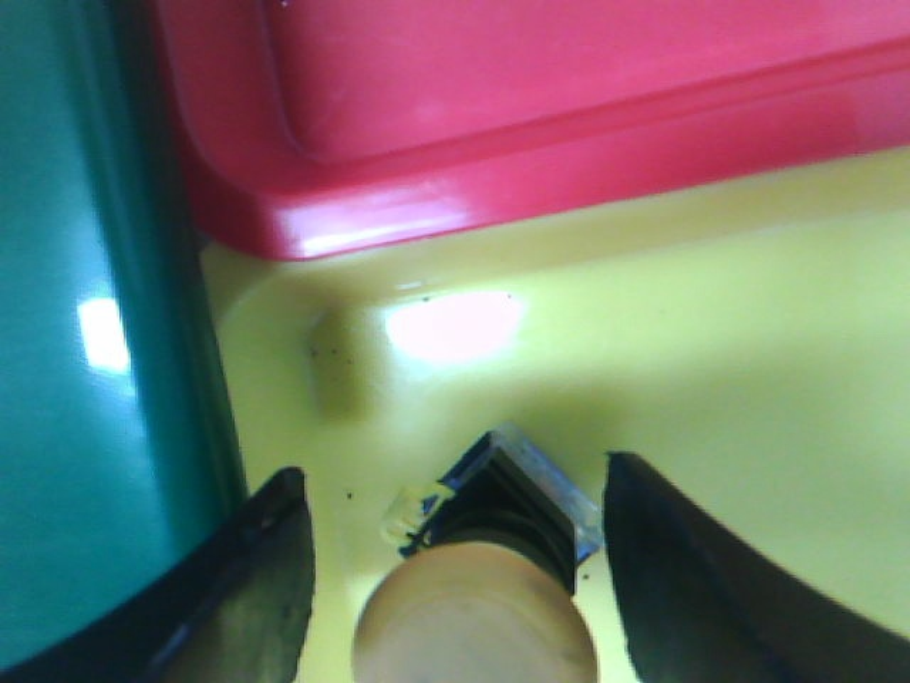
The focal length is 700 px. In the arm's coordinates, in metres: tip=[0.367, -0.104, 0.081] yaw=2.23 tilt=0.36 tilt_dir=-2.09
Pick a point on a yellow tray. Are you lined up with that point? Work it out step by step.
Yellow tray: pixel (715, 330)
Where the gripper would land: (468, 517)
Offset right in the picture ≈ 0.052 m
Offset up in the picture ≈ 0.028 m
Picture right, in the arm's axes = (cos(yaw), sin(yaw)) = (cos(2.23), sin(2.23)) = (-0.612, 0.790)
Picture up, in the arm's axes = (-sin(yaw), cos(yaw)) = (-0.790, -0.612)
Move = offset right × picture right + offset up × picture up = 0.052 × (-0.612, 0.790) + 0.028 × (-0.790, -0.612) = (-0.054, 0.024) m
Target = tip + move = (0.367, -0.104) + (-0.054, 0.024) = (0.313, -0.080) m
Distance to move = √((-0.054)² + 0.024²) = 0.059 m
Lined up (within 0.02 m)? 0.059 ≥ 0.02, so no
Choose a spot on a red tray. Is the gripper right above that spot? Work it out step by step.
Red tray: pixel (349, 124)
Where the gripper would land: (468, 517)
Offset right in the picture ≈ -0.038 m
Offset up in the picture ≈ 0.082 m
Picture right, in the arm's axes = (cos(yaw), sin(yaw)) = (cos(2.23), sin(2.23)) = (-0.612, 0.790)
Picture up, in the arm's axes = (-sin(yaw), cos(yaw)) = (-0.790, -0.612)
Move = offset right × picture right + offset up × picture up = -0.038 × (-0.612, 0.790) + 0.082 × (-0.790, -0.612) = (-0.042, -0.080) m
Target = tip + move = (0.367, -0.104) + (-0.042, -0.080) = (0.325, -0.184) m
Distance to move = √((-0.042)² + (-0.080)²) = 0.090 m
Lined up (within 0.02 m)? 0.090 ≥ 0.02, so no
